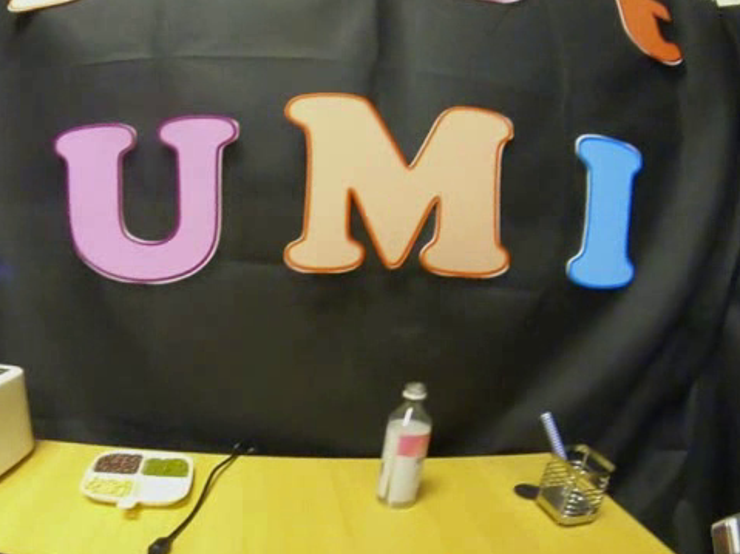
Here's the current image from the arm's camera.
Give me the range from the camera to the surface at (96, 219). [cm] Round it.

68

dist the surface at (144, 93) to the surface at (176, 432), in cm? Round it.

64

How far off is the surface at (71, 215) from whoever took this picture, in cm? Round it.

68

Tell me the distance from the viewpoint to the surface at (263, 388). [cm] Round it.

74

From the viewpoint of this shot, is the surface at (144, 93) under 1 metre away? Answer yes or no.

Yes.

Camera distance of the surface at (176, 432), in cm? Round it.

73

